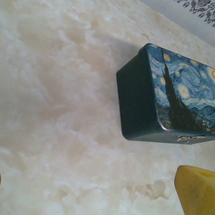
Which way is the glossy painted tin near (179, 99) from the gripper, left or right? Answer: Right
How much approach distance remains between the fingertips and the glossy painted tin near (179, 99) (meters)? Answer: Roughly 0.15 meters
